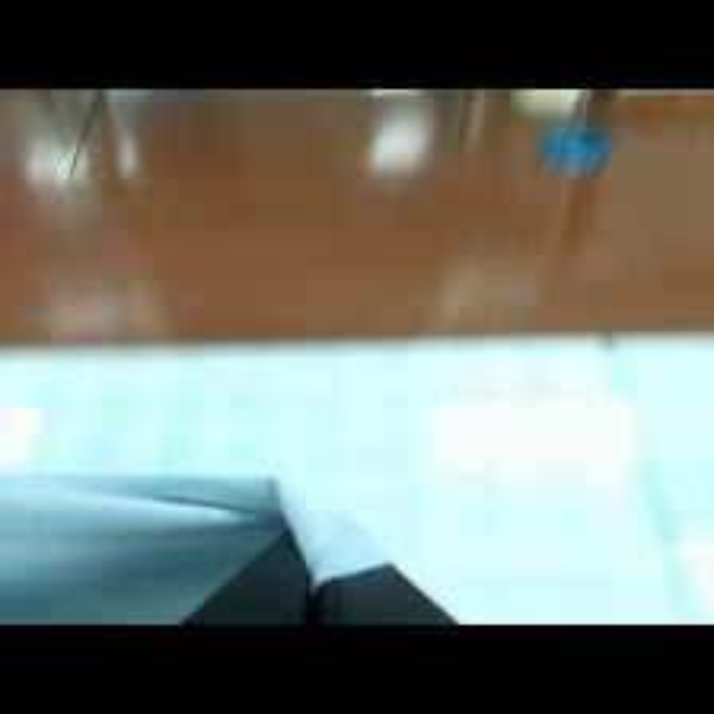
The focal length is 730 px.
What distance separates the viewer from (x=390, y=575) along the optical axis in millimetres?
153

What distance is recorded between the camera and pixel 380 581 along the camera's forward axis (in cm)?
15.6
